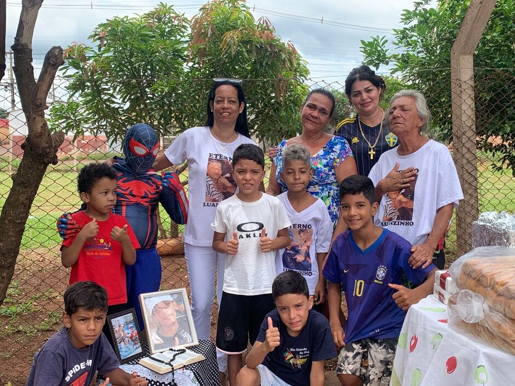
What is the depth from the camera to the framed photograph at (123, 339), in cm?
298.8
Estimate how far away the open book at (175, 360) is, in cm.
290.8
